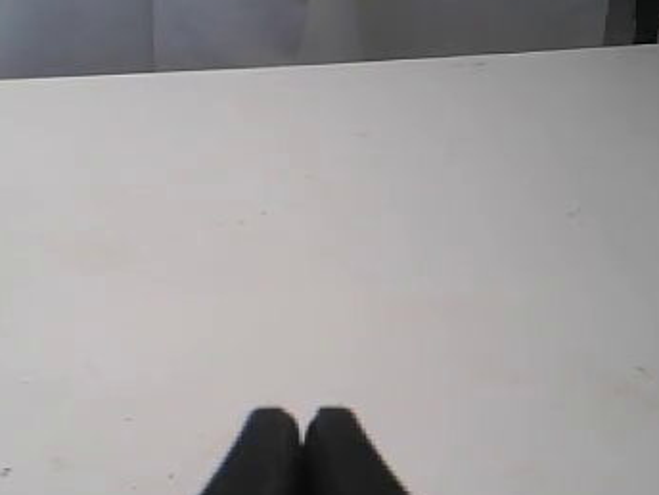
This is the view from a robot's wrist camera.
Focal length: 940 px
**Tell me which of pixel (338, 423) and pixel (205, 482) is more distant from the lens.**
Pixel (205, 482)

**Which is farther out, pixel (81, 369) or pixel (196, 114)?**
Pixel (196, 114)

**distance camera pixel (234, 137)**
Around 23.1 in

